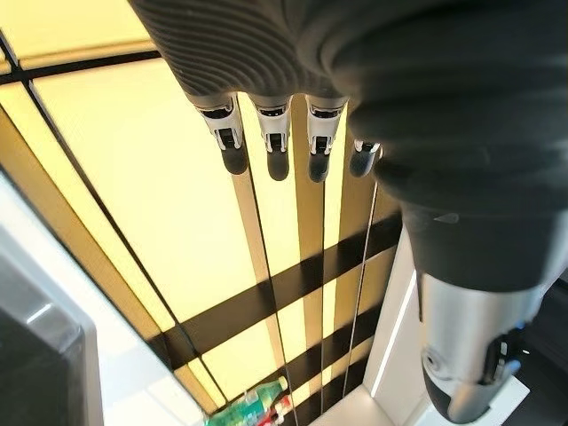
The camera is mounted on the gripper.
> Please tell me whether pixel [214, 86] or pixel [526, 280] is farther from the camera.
pixel [214, 86]
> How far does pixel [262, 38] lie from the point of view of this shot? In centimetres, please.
6.9
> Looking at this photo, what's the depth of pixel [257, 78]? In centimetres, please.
8.4
